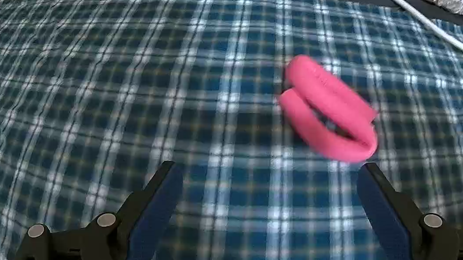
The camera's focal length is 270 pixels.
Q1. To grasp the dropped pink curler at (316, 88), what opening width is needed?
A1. 6.7 cm, roughly.

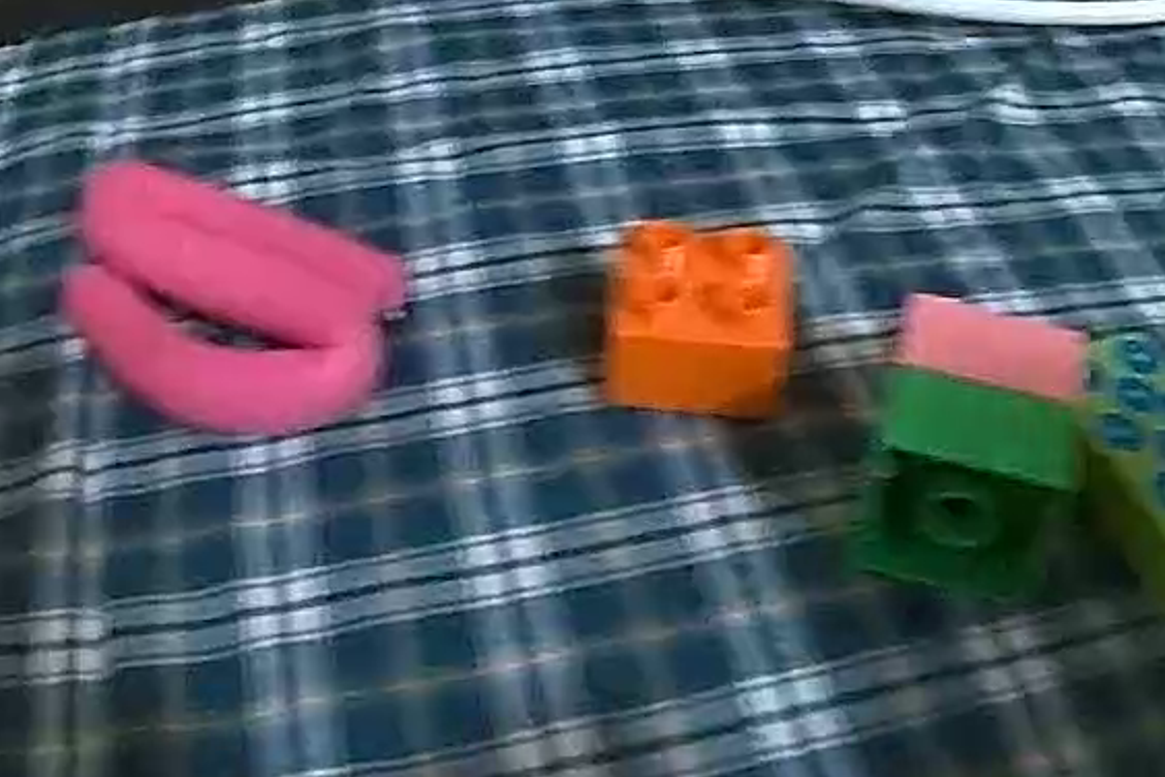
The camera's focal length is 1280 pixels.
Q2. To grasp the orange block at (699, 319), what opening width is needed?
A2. 3.2 cm, roughly.

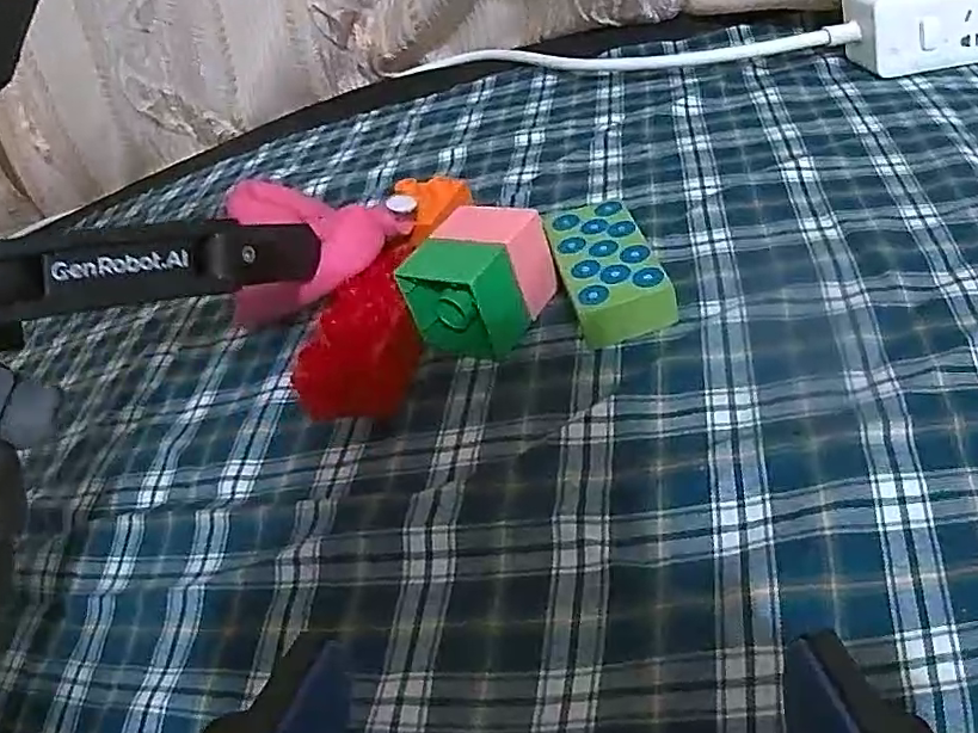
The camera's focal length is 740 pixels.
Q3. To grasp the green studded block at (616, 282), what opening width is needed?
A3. 2.9 cm, roughly.

